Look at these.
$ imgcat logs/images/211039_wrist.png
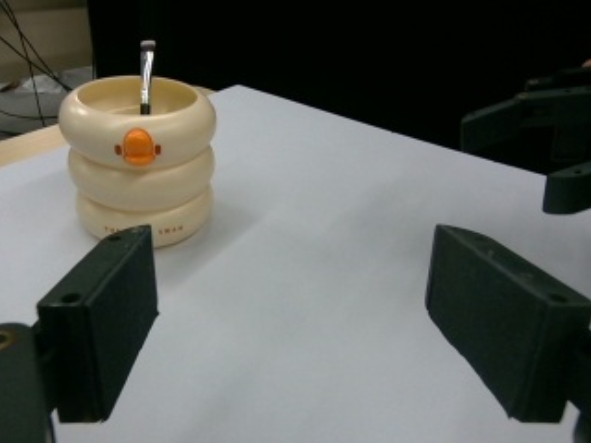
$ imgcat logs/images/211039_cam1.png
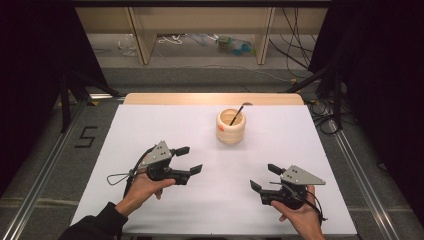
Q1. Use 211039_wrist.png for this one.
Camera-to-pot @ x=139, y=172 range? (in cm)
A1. Approximately 24.5 centimeters

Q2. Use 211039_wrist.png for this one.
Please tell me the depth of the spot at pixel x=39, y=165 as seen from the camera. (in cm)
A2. Approximately 35.8 centimeters

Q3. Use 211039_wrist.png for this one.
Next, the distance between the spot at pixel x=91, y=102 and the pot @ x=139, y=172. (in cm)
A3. Approximately 7.6 centimeters

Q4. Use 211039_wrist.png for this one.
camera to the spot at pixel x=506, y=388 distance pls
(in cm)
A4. Approximately 7.9 centimeters

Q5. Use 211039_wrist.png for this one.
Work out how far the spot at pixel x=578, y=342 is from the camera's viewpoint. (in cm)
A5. Approximately 7.1 centimeters

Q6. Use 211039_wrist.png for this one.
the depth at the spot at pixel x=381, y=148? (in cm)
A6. Approximately 49.8 centimeters

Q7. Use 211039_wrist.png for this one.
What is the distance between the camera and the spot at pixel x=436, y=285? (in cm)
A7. Approximately 10.1 centimeters

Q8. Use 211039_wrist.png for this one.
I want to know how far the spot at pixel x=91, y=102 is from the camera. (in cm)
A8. Approximately 27.2 centimeters

